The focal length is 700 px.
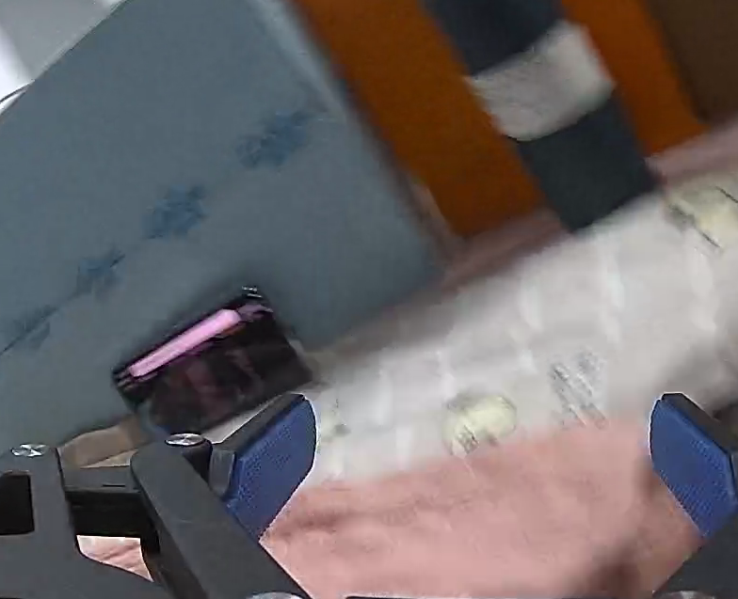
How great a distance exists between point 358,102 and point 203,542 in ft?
1.240

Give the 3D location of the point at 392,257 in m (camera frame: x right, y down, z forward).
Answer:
(0.014, -0.027, 0.445)

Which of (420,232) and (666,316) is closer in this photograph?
(666,316)

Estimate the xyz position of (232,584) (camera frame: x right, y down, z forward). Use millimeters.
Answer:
(-15, 29, 67)

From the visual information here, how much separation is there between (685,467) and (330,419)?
1.059 ft

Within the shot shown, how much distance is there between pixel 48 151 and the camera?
1.266ft

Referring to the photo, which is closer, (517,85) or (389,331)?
(517,85)

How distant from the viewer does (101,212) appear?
0.407 metres

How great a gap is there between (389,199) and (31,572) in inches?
14.80

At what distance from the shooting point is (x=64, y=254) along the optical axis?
41.8 centimetres

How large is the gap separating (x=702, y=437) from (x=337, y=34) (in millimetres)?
354

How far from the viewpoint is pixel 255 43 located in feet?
1.226

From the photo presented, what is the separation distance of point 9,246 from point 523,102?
13.00 inches

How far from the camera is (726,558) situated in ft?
0.203

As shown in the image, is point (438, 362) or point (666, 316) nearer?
point (666, 316)

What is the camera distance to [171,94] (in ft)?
1.235

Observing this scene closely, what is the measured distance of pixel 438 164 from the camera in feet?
1.417

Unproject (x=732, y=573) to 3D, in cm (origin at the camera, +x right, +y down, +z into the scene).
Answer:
(3.5, 2.8, 5.9)

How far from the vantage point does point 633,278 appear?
31.7 centimetres

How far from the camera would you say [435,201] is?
0.451m

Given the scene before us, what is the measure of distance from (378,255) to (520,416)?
0.174 metres
